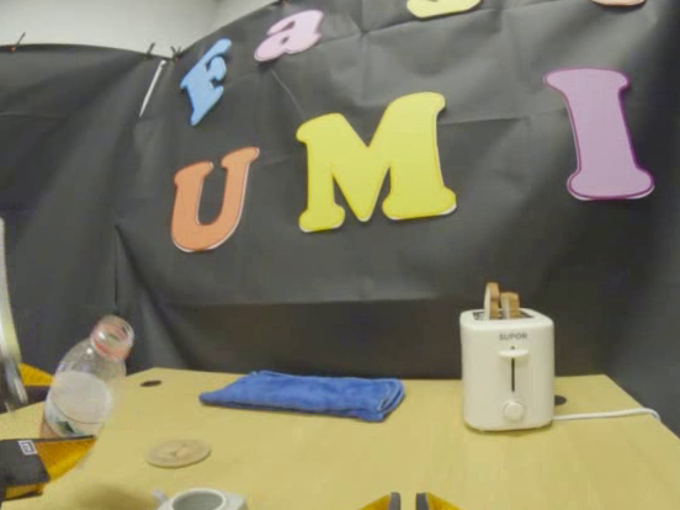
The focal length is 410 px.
Straight-line distance, the white toaster at column 505, row 366 to the round coaster at column 179, row 452: 44.9 centimeters.
Seen from the camera, the white toaster at column 505, row 366 lies at a depth of 42.8 centimeters.
Between the folded blue towel at column 303, row 393 and pixel column 128, row 194, the nearer to the camera turns out to be the folded blue towel at column 303, row 393.
The round coaster at column 179, row 452 appears at a camera distance of 42.7 centimeters.
Pixel column 623, row 366 has a depth from the camera of 53.5 centimeters.
From the camera's viewpoint, the farther of pixel column 212, row 260 and pixel column 589, row 223 is pixel column 212, row 260.
The range from the camera to pixel column 141, row 338 is 110.0 centimeters.
